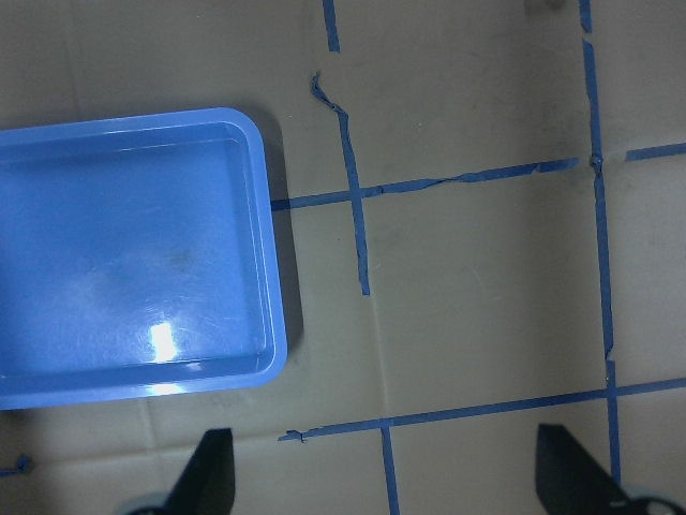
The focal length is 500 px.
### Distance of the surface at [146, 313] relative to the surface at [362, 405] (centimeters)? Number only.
24.1

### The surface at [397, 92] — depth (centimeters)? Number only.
47.4

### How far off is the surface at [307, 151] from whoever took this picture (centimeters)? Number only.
48.2

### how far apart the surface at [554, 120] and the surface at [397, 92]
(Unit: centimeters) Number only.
15.5

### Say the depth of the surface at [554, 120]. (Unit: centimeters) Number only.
47.8

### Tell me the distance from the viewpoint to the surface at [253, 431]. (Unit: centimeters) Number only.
52.2

